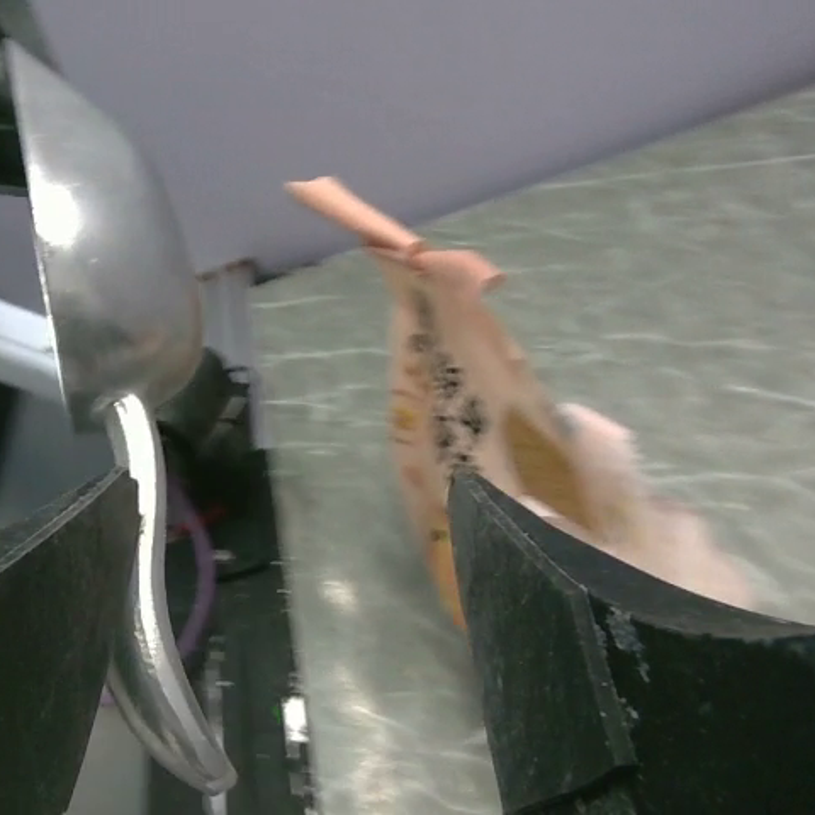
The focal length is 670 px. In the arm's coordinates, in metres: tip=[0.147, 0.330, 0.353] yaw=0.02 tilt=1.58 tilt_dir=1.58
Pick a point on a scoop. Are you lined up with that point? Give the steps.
Scoop: at (118, 275)
Spot straight below the gripper: (487, 789)
Offset right in the image ~ -0.034 m
Offset up in the image ~ 0.048 m
Image right, in the arm's axes = (cos(yaw), sin(yaw)) = (cos(0.02), sin(0.02)) = (1.000, 0.020)
Image up, in the arm's axes = (-sin(yaw), cos(yaw)) = (-0.020, 1.000)
Move = offset right * image right + offset up * image up = -0.034 * (1.000, 0.020) + 0.048 * (-0.020, 1.000) = (-0.035, 0.047) m
New position = tip + move = (0.147, 0.330) + (-0.035, 0.047) = (0.112, 0.377) m
Distance to move = sqrt((-0.035)**2 + 0.047**2) = 0.059 m
Lined up (within 0.02 m)? 0.059 >= 0.02, so no
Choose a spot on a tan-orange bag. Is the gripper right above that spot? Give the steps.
Tan-orange bag: at (471, 406)
Spot straight below the gripper: (487, 789)
Offset right in the image ~ 0.037 m (as if seen from straight overhead; perspective puts the point's pixel left of the landing spot)
Offset up in the image ~ 0.124 m
Image right, in the arm's axes = (cos(yaw), sin(yaw)) = (cos(0.02), sin(0.02)) = (1.000, 0.020)
Image up, in the arm's axes = (-sin(yaw), cos(yaw)) = (-0.020, 1.000)
Move = offset right * image right + offset up * image up = 0.037 * (1.000, 0.020) + 0.124 * (-0.020, 1.000) = (0.035, 0.125) m
New position = tip + move = (0.147, 0.330) + (0.035, 0.125) = (0.182, 0.455) m
Distance to move = sqrt(0.035**2 + 0.125**2) = 0.130 m
Lined up (within 0.02 m)? 0.130 >= 0.02, so no
